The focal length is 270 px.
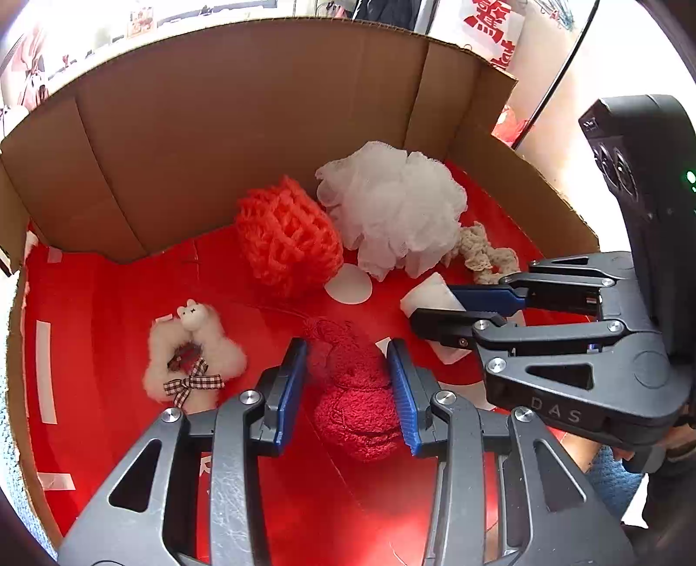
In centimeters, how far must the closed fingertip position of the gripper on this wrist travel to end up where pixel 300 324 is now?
3.0

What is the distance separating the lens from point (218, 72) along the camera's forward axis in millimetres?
90

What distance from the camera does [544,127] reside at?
0.666 meters

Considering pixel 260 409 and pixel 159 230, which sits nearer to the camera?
pixel 260 409

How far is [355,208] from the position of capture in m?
0.143

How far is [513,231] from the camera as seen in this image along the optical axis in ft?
0.635

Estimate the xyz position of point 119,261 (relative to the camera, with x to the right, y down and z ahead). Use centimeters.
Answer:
(-16.1, -1.2, 14.1)

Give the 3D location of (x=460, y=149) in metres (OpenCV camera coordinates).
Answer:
(0.107, -0.119, 0.214)

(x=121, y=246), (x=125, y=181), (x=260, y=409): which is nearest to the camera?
(x=260, y=409)

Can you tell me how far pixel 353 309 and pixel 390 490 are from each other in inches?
4.10

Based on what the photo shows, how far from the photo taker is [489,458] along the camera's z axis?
109 millimetres

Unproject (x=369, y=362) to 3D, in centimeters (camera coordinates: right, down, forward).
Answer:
(1.0, 3.5, 10.8)

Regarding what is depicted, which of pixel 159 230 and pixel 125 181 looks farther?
pixel 159 230

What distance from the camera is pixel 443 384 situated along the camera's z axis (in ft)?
0.446

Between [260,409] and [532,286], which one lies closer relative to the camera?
[260,409]

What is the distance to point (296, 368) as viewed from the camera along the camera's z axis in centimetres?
9.5

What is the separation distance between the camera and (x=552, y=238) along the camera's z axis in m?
0.163

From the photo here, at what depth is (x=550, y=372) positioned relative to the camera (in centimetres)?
6.9

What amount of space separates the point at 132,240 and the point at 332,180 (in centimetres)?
14.1

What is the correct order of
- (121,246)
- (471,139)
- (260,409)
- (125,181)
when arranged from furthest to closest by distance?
(471,139) → (121,246) → (125,181) → (260,409)

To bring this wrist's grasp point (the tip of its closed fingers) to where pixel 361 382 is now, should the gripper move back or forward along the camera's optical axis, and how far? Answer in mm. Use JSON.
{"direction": "back", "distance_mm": 32}

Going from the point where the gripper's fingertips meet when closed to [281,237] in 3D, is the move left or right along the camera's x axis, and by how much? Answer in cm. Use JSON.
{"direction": "left", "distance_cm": 2.7}

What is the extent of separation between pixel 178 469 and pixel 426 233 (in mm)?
153

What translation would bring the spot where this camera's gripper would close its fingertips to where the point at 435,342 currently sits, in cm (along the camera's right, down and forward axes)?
(5.0, 0.2, 1.1)

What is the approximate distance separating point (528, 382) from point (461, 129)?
21.9cm

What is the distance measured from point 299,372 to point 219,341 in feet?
0.168

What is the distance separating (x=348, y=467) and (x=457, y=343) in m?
0.080
